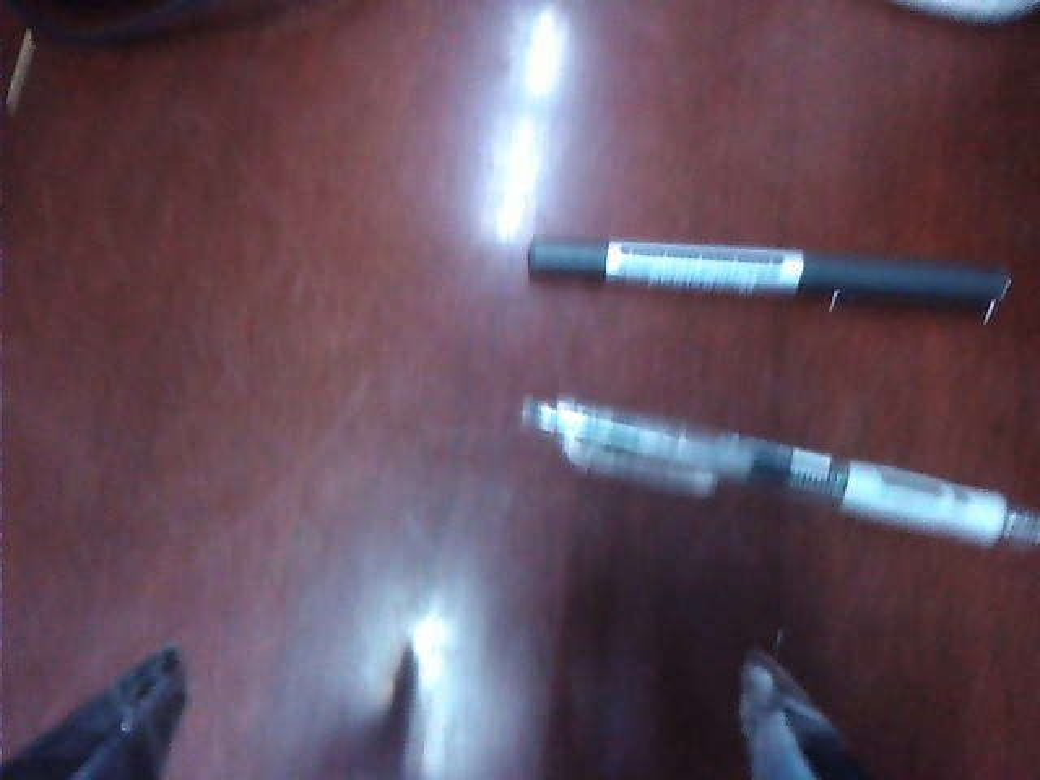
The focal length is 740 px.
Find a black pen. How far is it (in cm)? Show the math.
Pixel: (691, 267)
Endpoints: (528, 252), (1003, 295)
Span in pixels = √((1003 - 528)² + (295 - 252)²) = 477 px
Real span ≈ 13.6 cm
Distance from the camera = focal length × real span / span in pixels = 740 × 13.6 / 477 = 21.1 cm
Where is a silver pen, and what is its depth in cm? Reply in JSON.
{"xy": [652, 450], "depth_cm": 20.2}
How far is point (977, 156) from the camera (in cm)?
23.1
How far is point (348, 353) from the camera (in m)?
0.215
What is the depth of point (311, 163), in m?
0.235
